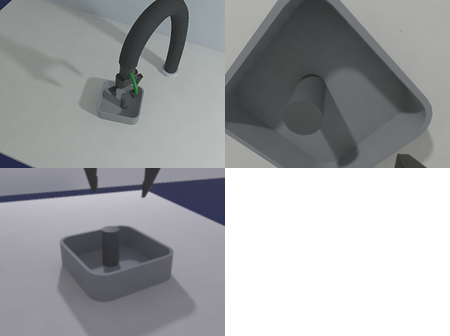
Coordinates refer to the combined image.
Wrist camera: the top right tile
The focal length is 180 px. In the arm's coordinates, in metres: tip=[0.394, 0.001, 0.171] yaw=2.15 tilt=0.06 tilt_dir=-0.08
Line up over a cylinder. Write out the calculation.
Cylinder: at (306, 106)
Spot straight below the gripper: (322, 78)
Gap right in the image ≈ -0.009 m
Gap up in the image ≈ 0.000 m
Image right, in the arm's axes = (cos(yaw), sin(yaw)) = (cos(2.15), sin(2.15)) = (-0.547, 0.837)
Image up, in the arm's axes = (-sin(yaw), cos(yaw)) = (-0.837, -0.547)
Move = gap right * image right + gap up * image up = -0.009 * (-0.547, 0.837) + 0.000 * (-0.837, -0.547) = (0.005, -0.008) m
Target = tip + move = (0.394, 0.001) + (0.005, -0.008) = (0.399, -0.007) m
Distance to move = sqrt(0.005^2 + (-0.008)^2) = 0.009 m
Lined up to begin with (within 0.02 m)? 0.009 < 0.02, so yes
